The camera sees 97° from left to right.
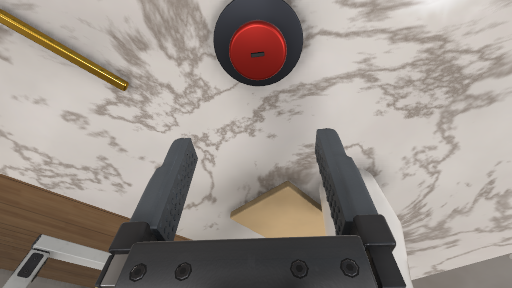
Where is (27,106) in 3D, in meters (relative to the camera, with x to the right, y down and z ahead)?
(-0.329, -0.054, 0.328)

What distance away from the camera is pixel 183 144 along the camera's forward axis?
0.123 m

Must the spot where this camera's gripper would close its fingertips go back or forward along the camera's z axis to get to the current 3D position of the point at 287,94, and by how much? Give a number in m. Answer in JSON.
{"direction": "forward", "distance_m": 0.176}

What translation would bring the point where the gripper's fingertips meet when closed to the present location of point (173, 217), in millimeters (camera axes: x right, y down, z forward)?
(-35, 32, -30)

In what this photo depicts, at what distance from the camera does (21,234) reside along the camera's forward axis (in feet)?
8.390

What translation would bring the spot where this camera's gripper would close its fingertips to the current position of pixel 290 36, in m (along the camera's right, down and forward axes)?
(0.039, -0.117, 0.116)

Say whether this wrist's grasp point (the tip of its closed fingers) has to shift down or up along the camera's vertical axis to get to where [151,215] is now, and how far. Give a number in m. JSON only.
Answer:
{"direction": "down", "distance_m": 0.028}

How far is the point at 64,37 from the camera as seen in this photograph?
26.4cm

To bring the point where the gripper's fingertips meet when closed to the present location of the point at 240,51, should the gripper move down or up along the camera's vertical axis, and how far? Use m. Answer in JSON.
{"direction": "up", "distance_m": 0.095}

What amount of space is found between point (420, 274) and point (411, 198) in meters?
0.437

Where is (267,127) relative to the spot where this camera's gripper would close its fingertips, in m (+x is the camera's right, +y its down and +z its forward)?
(0.019, -0.025, 0.213)

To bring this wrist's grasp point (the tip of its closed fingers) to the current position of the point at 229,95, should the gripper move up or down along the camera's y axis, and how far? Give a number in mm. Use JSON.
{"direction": "up", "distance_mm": 66}

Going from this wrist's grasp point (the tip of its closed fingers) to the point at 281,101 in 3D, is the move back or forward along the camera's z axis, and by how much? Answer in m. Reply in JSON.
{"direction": "forward", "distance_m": 0.183}

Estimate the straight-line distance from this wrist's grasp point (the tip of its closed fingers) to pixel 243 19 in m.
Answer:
0.168

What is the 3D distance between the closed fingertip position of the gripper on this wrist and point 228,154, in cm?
25.6

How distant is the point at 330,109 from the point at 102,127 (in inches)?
13.49

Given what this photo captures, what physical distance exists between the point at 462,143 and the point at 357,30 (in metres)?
0.265

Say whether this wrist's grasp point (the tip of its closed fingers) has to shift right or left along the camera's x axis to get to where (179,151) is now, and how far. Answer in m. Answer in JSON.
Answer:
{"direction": "left", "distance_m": 0.039}

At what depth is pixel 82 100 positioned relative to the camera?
1.048ft

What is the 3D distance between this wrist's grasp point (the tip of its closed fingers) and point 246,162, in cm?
26.6
